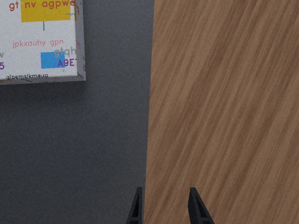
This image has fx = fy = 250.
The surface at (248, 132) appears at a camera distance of 24.0 centimetres.
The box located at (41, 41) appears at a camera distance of 21.2 centimetres.
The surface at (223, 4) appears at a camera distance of 24.2 centimetres.
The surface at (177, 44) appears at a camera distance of 24.2 centimetres.
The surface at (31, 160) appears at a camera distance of 24.1 centimetres.
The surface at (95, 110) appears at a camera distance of 24.1 centimetres.
